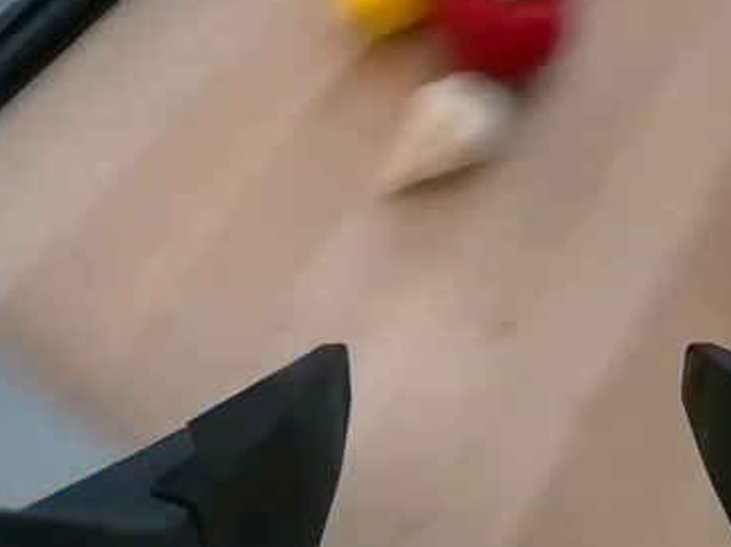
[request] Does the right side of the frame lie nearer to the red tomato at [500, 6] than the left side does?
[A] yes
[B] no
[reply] A
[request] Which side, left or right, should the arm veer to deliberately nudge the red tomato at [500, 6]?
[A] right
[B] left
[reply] A
